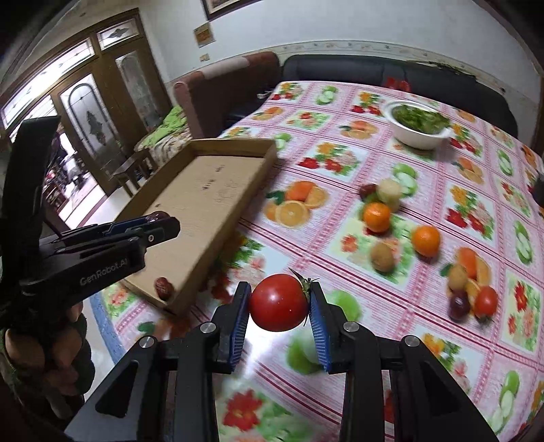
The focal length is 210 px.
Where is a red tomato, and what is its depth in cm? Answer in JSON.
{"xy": [278, 303], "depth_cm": 10.2}
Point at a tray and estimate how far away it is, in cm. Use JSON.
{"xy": [204, 201], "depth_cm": 30.7}
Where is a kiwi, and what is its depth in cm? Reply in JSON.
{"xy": [382, 260], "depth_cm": 18.4}
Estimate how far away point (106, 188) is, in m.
2.218
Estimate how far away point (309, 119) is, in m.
0.437
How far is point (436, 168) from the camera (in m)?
0.272
